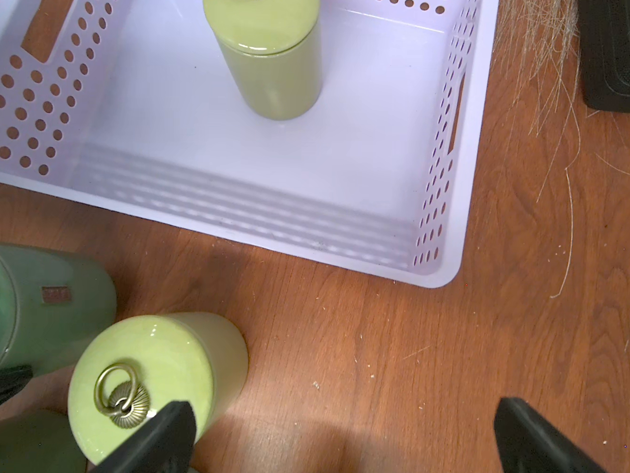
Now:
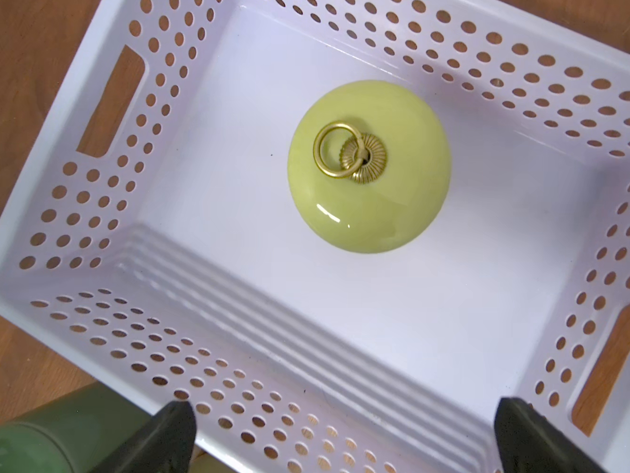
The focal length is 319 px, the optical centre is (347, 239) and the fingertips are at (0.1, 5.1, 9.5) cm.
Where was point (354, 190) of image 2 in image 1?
[253, 3]
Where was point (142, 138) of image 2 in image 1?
[77, 57]
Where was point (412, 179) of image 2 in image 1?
out of view
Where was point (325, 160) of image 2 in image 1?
out of view
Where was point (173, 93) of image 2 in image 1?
[101, 25]
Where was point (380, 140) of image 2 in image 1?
out of view
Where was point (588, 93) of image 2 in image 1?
out of view
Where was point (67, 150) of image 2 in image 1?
[12, 44]
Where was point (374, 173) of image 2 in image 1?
out of view
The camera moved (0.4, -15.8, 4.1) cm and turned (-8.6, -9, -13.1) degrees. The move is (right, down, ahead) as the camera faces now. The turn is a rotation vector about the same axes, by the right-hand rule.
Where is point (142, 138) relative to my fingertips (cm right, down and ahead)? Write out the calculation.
Match in image 1: (77, 57)
Lens distortion: small
Without the rotation = (77, 57) rotated by (8.6, 9, 13.1) degrees = (181, -42)
Parallax in y = -42 - 138 = -180 px
Pixels from centre = -42 - 239 = -281 px
Depth = (focal length * move down - pixels from centre * move ahead) / parallax = (319 * (-15.8) - (-281) * 4.1) / (-180) = (-5040.2 - (-1152.1)) / (-180) = -3888.1 / (-180) = 21.6 cm
Right of the camera: about -13.9 cm
Down from the camera: about -6.3 cm
Offset = (right, down, depth) - fingertips = (-13.9, -6.3, 21.6) - (0.1, 5.1, 9.5) = (-14.0, -11.4, 12.1) cm
Between the fingers? no
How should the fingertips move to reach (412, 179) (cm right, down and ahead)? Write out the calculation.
Match in image 1: out of view, so can't triangulate
Depth: about 14.8 cm
Right of the camera: about 3.0 cm
Down from the camera: about -2.6 cm
Offset = (right, down, depth) - fingertips = (3.0, -2.6, 14.8) - (0.1, 5.1, 9.5) = (2.9, -7.7, 5.3) cm
Between the fingers? no
